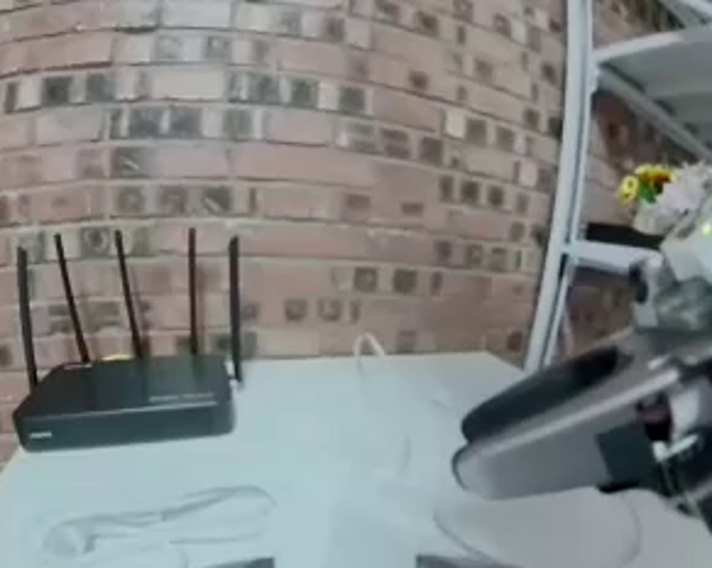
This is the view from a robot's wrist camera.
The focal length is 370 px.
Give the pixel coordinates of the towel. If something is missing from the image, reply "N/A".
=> N/A
Given the surface at (x=226, y=192) and the surface at (x=593, y=258), return the one farther from the camera. Use a full sentence.
=> Between the surface at (x=226, y=192) and the surface at (x=593, y=258), the object deeper in the scene is the surface at (x=593, y=258).
the depth at the surface at (x=603, y=170)? Use a full sentence.
=> The distance from the camera to the surface at (x=603, y=170) is 83.6 centimetres.
